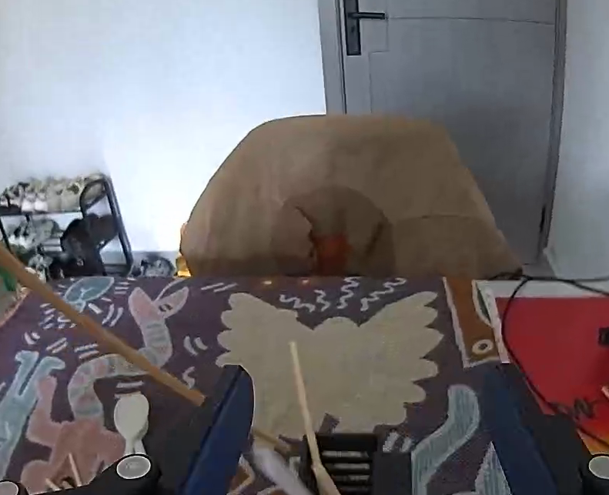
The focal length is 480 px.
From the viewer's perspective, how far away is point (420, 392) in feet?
1.433

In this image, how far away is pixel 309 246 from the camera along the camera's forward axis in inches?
31.09

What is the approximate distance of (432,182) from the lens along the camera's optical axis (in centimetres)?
68.3

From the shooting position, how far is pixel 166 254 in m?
2.200

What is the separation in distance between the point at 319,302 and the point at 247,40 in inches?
54.29

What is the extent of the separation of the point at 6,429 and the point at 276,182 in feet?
1.871

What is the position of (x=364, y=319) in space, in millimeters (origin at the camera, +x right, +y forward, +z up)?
(70, 548, -85)

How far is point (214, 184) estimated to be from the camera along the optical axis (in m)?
0.836

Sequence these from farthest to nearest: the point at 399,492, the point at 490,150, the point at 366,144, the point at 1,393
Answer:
the point at 490,150 → the point at 366,144 → the point at 1,393 → the point at 399,492

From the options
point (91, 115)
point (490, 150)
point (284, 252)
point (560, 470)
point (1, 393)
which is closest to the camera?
point (560, 470)

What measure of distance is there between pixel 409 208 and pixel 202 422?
2.103 ft

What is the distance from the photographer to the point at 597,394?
0.392 meters

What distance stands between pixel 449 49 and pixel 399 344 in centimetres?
137.9

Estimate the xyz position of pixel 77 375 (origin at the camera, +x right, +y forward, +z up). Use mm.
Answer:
(-279, 515, -151)

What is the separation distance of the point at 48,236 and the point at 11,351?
177.5 centimetres

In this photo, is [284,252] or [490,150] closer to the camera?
[284,252]

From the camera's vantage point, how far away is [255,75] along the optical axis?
1.718 metres

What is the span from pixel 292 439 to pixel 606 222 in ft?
3.973

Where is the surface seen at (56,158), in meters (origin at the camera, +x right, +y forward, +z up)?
(-1.215, 2.056, 0.424)

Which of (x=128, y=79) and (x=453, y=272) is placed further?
(x=128, y=79)

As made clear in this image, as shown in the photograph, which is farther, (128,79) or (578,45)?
(128,79)

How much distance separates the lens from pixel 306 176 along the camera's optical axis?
78.9 centimetres

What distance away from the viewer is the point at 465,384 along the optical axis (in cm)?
43.6
